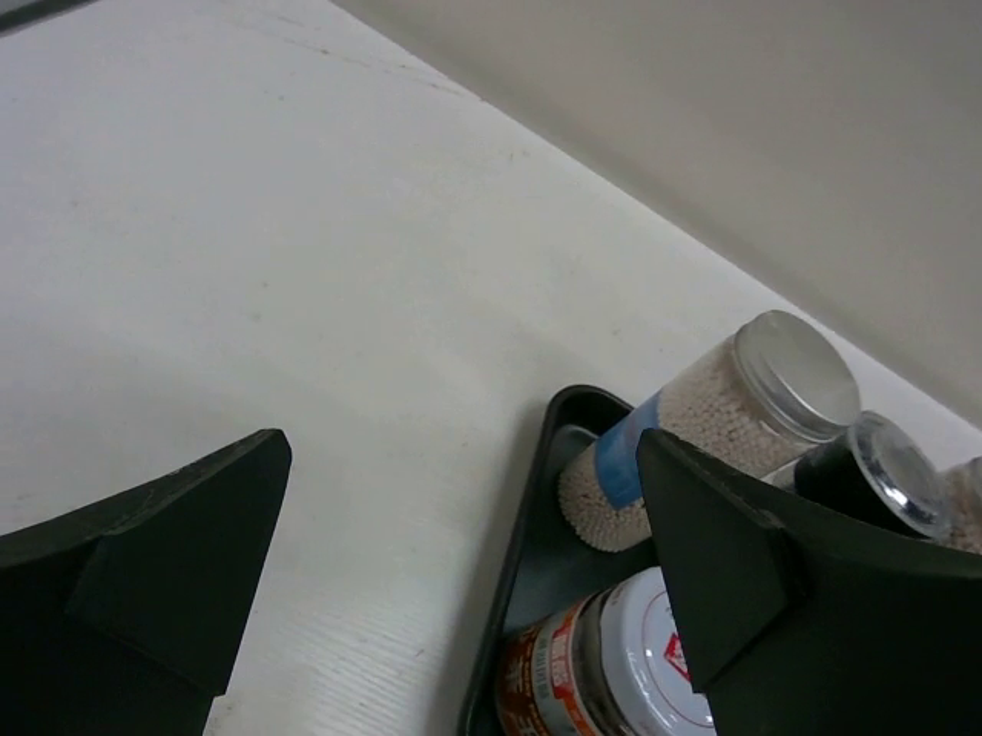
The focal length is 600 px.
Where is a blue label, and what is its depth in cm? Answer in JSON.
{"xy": [619, 476], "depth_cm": 29.6}
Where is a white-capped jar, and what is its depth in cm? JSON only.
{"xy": [599, 670], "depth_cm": 20.2}
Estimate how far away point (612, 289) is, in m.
0.487
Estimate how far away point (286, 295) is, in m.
0.331
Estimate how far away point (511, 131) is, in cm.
55.6
